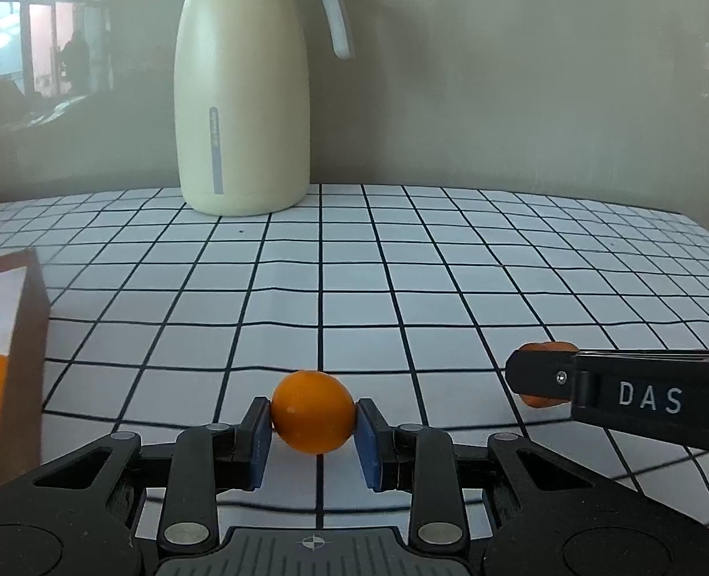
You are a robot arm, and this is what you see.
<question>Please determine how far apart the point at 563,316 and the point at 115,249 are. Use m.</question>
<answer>0.353 m</answer>
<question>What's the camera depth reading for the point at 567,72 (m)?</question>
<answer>I'd estimate 0.464 m.</answer>
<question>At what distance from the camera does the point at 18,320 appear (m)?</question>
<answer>0.160 m, roughly.</answer>
